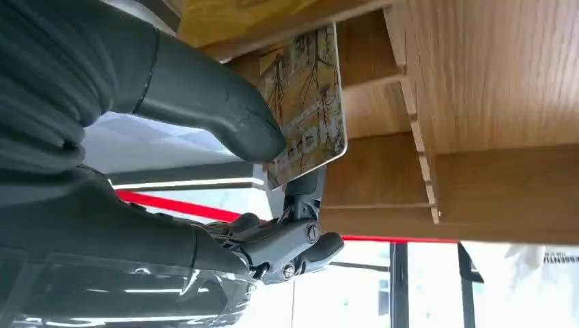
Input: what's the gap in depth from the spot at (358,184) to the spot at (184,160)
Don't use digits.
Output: one hundred thirty-six inches
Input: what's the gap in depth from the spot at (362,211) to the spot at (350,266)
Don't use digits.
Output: one hundred thirty-five inches
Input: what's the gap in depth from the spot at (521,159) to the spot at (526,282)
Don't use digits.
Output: twenty-three inches
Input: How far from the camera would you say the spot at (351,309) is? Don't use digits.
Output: one hundred forty-one inches
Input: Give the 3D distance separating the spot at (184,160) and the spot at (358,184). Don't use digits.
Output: one hundred forty-six inches
